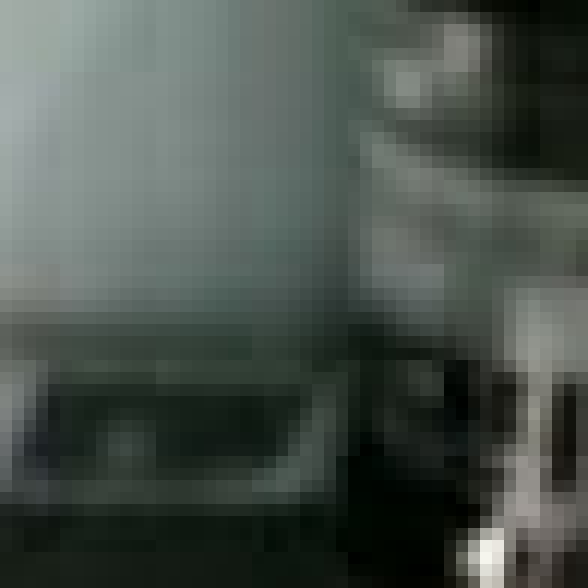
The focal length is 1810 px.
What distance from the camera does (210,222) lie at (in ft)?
0.203

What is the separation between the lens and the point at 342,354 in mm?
64

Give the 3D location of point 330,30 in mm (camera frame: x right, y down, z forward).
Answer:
(1, -9, 58)

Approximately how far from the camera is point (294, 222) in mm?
62

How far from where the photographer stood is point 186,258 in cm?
6.3

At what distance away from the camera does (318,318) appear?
0.063m

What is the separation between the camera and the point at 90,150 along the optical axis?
61 millimetres

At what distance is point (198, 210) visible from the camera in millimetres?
62

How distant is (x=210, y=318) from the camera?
63mm

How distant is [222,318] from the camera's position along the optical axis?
2.50 inches

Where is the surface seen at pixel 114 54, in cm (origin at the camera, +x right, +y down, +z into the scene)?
(-0.6, -0.8, 5.9)

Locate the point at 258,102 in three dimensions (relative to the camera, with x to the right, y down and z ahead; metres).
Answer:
(-0.001, -0.006, 0.060)
